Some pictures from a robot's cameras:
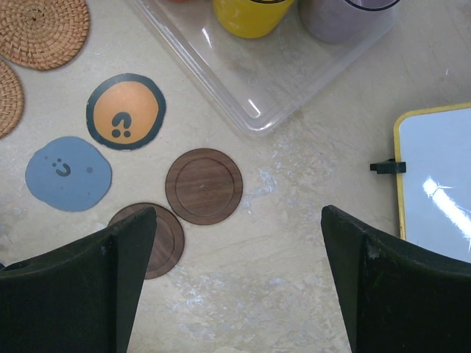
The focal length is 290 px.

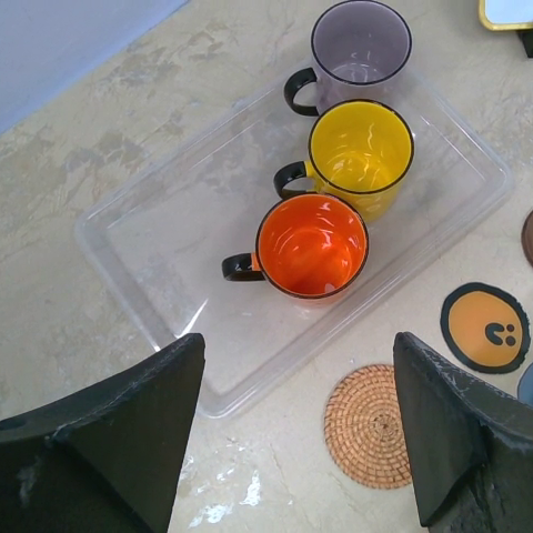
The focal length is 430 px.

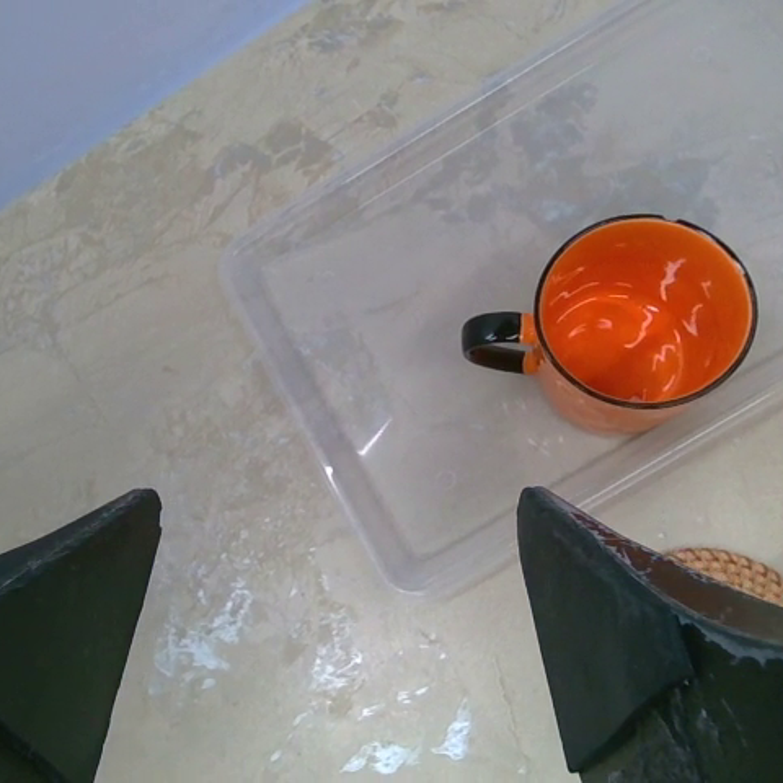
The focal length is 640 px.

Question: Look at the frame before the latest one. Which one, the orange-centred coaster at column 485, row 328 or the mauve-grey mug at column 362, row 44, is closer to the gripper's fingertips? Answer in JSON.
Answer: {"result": "orange-centred coaster"}

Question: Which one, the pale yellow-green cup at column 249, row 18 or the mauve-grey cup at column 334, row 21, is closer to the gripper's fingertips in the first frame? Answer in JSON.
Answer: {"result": "pale yellow-green cup"}

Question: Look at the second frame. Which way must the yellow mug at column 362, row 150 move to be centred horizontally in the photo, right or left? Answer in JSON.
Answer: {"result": "left"}

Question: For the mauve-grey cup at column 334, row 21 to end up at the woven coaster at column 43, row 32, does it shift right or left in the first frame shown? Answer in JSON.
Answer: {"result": "left"}

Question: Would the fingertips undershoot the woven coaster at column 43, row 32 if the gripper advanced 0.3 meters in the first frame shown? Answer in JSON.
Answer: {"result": false}

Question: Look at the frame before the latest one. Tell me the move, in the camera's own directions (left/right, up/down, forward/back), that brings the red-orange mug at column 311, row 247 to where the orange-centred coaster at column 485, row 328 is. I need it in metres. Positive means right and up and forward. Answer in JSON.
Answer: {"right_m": 0.167, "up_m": -0.078, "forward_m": -0.001}

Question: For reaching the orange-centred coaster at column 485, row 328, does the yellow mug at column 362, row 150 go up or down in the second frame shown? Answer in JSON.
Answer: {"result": "down"}

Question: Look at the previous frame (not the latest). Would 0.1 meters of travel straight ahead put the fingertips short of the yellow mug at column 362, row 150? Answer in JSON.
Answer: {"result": true}

